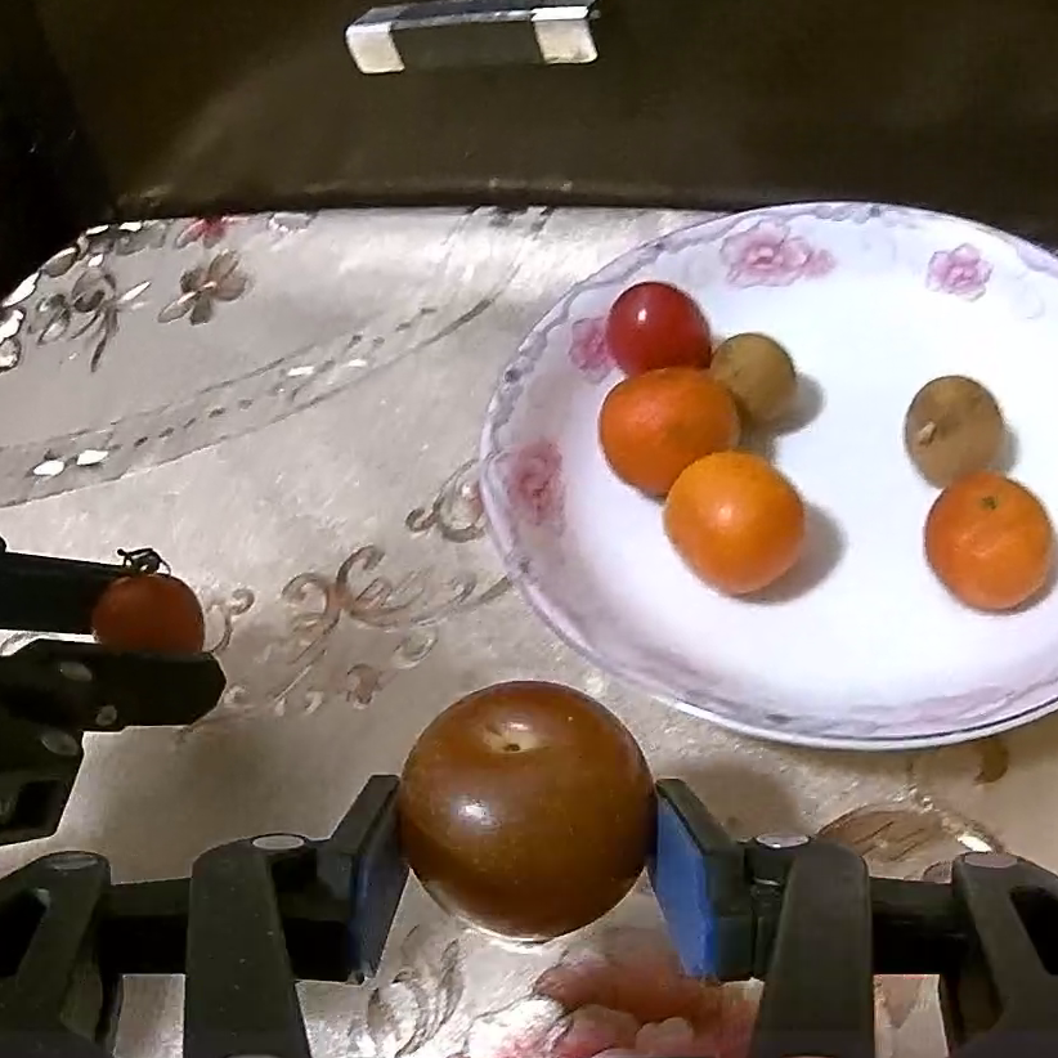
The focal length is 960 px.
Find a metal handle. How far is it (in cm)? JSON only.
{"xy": [470, 28], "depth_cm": 27.8}
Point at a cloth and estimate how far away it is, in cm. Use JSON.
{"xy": [274, 381], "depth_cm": 32.9}
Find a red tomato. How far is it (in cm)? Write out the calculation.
Position in the image: (658, 324)
Endpoints: (605, 333), (707, 321)
Apparent size = √((707 - 605)² + (333 - 321)²) = 103 px
Real size ≈ 2.8 cm
Depth = focal length × real size / apparent size = 960 × 2.8 / 103 = 26.1 cm
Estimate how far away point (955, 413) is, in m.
0.219
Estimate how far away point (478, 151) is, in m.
0.338
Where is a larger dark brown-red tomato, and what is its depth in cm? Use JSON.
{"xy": [525, 806], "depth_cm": 11.9}
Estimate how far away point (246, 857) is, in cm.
8.9
